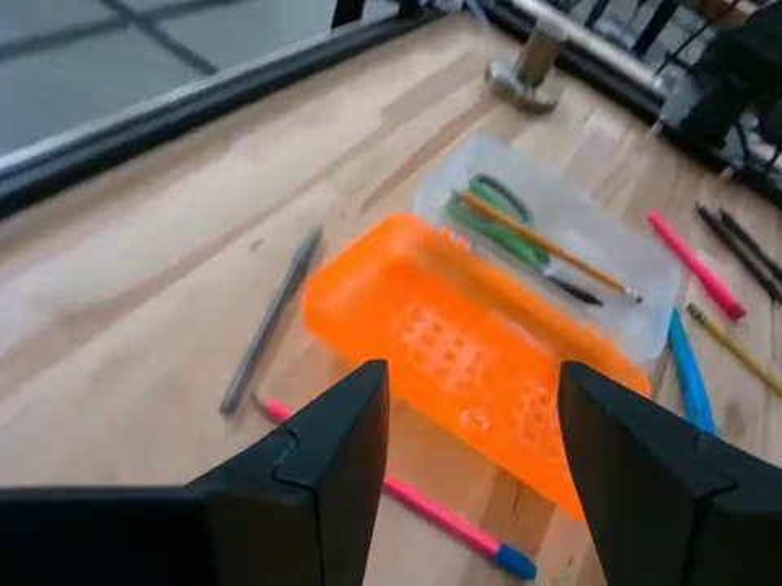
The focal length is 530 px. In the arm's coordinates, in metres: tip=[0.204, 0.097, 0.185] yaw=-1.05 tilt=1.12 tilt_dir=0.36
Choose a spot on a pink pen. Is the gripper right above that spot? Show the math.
Pink pen: at (448, 520)
Spot straight below the gripper: below the picture
Error right in the picture ≈ 0.059 m
Error up in the picture ≈ 0.045 m
Picture right, in the arm's axes = (cos(yaw), sin(yaw)) = (cos(-1.05), sin(-1.05)) = (0.498, -0.867)
Picture up, in the arm's axes = (-sin(yaw), cos(yaw)) = (0.867, 0.498)
Move = error right × picture right + error up × picture up = 0.059 × (0.498, -0.867) + 0.045 × (0.867, 0.498) = (0.068, -0.029) m
New position = tip + move = (0.204, 0.097) + (0.068, -0.029) = (0.272, 0.068) m
Length of the move = √(0.068² + (-0.029)²) = 0.074 m
Lined up (within 0.02 m)? 0.074 ≥ 0.02, so no
